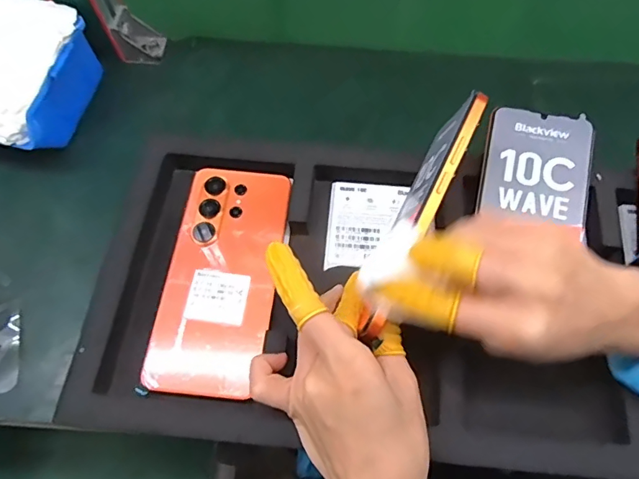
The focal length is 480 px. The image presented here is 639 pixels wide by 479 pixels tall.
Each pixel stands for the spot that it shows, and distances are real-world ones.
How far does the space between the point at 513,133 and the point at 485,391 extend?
7.55 inches

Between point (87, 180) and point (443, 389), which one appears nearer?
point (443, 389)

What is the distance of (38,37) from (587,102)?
21.02 inches

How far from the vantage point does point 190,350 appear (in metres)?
0.325

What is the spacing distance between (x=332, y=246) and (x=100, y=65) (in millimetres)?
303

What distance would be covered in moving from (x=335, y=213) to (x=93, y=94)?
0.912 feet

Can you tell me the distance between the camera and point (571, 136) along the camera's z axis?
0.352m

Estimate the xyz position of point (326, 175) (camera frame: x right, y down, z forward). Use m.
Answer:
(0.006, -0.051, 0.378)

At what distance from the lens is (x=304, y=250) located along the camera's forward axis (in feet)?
1.194

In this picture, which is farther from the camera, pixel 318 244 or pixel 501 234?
pixel 318 244

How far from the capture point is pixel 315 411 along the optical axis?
0.253 metres

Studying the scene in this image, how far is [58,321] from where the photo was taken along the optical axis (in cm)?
39.6

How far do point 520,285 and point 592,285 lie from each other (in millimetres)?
49

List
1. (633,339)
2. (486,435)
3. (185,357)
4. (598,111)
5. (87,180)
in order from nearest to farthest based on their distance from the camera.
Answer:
1. (633,339)
2. (486,435)
3. (185,357)
4. (87,180)
5. (598,111)

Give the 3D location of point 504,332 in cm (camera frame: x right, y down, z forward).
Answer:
(9.3, 4.6, 23.5)

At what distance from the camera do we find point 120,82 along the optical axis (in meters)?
0.489

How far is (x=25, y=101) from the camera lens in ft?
1.363

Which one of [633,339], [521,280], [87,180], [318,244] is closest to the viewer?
[521,280]

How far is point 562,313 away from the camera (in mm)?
234

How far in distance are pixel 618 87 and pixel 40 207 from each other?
0.575 meters

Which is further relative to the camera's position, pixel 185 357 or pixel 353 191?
pixel 353 191

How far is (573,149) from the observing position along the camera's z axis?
13.74 inches

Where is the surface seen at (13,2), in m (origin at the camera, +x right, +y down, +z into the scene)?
(-0.269, -0.209, 0.434)
